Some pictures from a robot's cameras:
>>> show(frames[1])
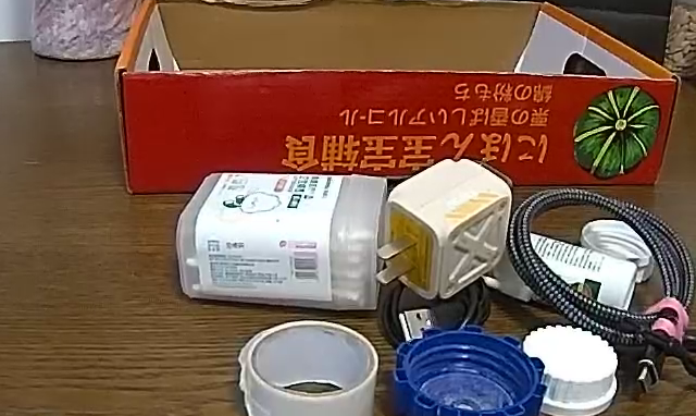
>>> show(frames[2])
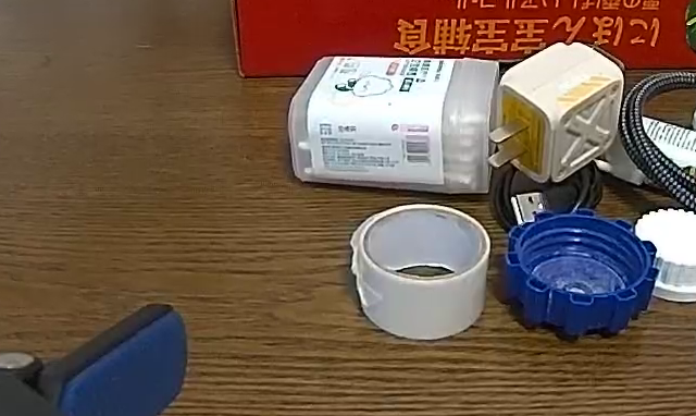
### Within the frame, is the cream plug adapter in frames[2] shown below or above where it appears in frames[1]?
above

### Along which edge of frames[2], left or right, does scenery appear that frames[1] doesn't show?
left

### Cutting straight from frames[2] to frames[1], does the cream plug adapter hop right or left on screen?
left

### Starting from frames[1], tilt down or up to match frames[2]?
down

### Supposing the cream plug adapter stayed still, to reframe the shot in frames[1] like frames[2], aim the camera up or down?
down

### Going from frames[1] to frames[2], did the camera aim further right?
no

